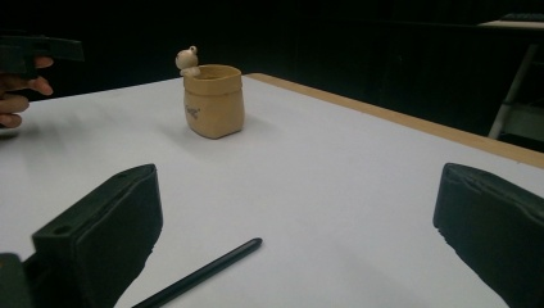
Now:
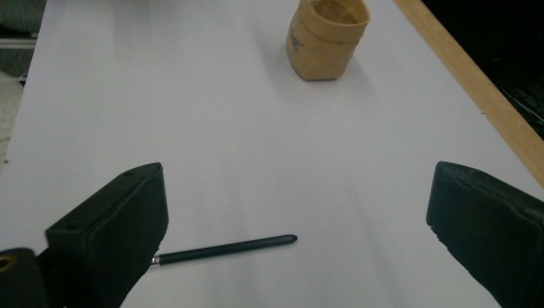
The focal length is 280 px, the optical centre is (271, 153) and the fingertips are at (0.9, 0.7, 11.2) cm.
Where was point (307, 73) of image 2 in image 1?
[213, 132]
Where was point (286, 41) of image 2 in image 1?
[186, 120]
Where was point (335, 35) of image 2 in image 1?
[220, 88]
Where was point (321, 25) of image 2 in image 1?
[205, 85]
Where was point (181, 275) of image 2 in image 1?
out of view
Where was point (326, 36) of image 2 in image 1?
[213, 92]
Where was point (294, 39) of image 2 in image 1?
[190, 110]
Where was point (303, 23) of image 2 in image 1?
[191, 93]
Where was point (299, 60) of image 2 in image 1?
[202, 124]
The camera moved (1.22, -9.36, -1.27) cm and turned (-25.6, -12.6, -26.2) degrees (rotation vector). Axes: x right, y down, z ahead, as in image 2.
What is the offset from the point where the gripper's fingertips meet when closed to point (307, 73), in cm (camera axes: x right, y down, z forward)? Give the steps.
Same point in image 1: (213, 132)
Lens distortion: small
Without the rotation = (213, 132) rotated by (25.6, 12.6, 26.2) degrees = (319, -16)
Parallax in y = -16 - 73 = -89 px
Pixels from centre = -16 - 153 = -169 px
Depth = (focal length * move down - pixels from centre * move ahead) / parallax = (280 * (-9.36) - (-169) * (-1.27)) / (-89) = (-2620.8 - 214.63) / (-89) = -2835.43 / (-89) = 31.9 cm
Right of the camera = (x - centre x) * depth / focal length = (307 - 271) * 31.9 / 280 = 4.1 cm
Down from the camera = (y - centre y) * depth / focal length = (73 - 153) * 31.9 / 280 = -9.1 cm
From the fingertips = (right, down, depth) - fingertips = (4.1, -9.1, 31.9) - (0.9, 0.7, 11.2) = (3.2, -9.8, 20.7) cm
Is that point where the fingertips would close? no
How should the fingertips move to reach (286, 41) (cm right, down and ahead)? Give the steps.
Same point in image 1: (186, 120)
Lens distortion: small
Without the rotation = (186, 120) rotated by (25.6, 12.6, 26.2) degrees = (297, -44)
Parallax in y = -44 - 41 = -85 px
Pixels from centre = -44 - 153 = -197 px
Depth = (focal length * move down - pixels from centre * move ahead) / parallax = (280 * (-9.36) - (-197) * (-1.27)) / (-85) = (-2620.8 - 250.19) / (-85) = -2870.99 / (-85) = 33.8 cm
Right of the camera = (x - centre x) * depth / focal length = (286 - 271) * 33.8 / 280 = 1.8 cm
Down from the camera = (y - centre y) * depth / focal length = (41 - 153) * 33.8 / 280 = -13.5 cm
From the fingertips = (right, down, depth) - fingertips = (1.8, -13.5, 33.8) - (0.9, 0.7, 11.2) = (0.9, -14.2, 22.6) cm
Is that point where the fingertips would close? no
